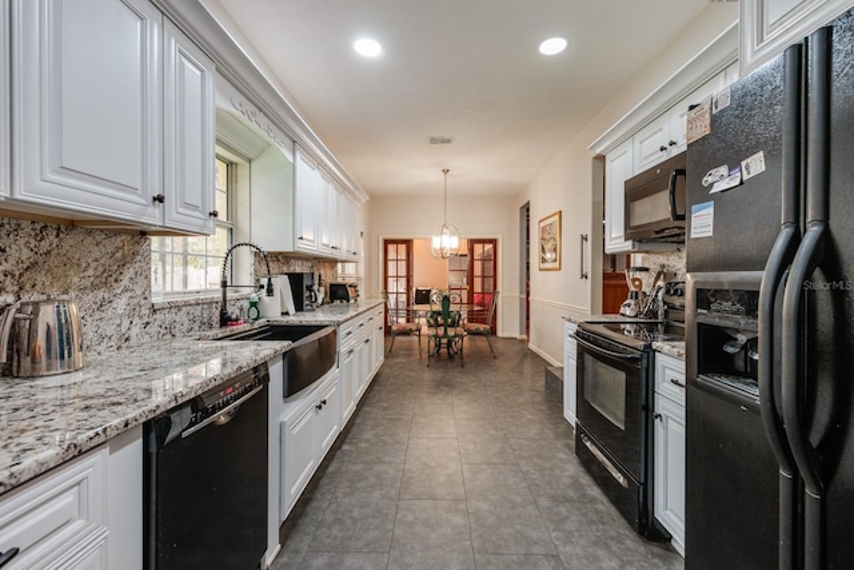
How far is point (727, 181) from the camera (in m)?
1.066
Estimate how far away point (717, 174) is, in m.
1.123
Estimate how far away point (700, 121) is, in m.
1.209
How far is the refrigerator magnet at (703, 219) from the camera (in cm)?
117.6
